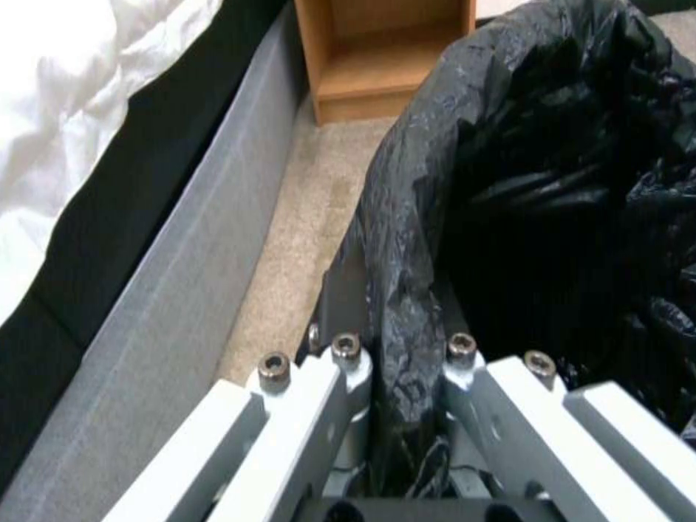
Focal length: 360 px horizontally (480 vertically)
* **pixel (256,340) depth:** 61.5 cm
* **pixel (511,421) depth estimate:** 7.4 cm
* **pixel (631,60) range from camera:** 13.5 cm
